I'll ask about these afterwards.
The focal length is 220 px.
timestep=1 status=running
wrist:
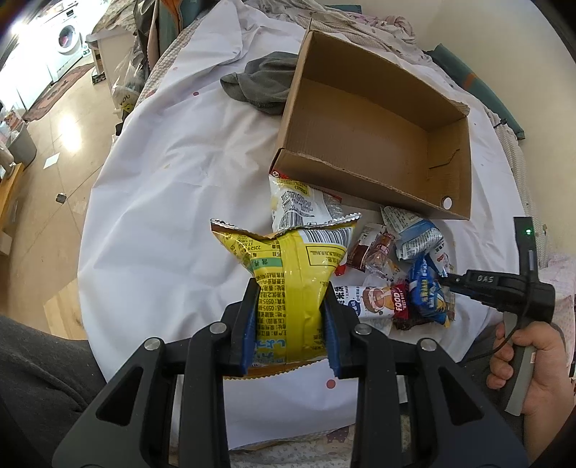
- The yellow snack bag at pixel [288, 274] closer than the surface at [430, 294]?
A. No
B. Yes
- B
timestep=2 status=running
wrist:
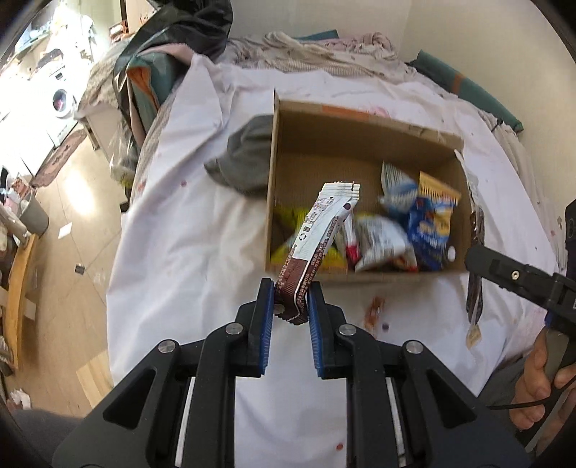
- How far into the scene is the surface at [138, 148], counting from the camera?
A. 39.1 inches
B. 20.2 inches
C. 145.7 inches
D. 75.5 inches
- B
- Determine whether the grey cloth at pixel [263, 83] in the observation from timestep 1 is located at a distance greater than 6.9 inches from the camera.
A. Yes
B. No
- A
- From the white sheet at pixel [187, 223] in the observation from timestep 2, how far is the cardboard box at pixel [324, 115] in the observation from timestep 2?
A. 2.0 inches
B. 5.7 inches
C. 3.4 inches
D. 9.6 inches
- D
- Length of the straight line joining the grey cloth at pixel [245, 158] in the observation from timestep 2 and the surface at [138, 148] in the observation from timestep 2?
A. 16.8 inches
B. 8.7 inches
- A
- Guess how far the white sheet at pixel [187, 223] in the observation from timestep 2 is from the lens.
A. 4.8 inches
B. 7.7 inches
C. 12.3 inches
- C
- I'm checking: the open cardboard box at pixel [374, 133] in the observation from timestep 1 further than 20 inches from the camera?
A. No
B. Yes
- A
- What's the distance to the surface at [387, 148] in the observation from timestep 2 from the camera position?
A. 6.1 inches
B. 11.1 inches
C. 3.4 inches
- B
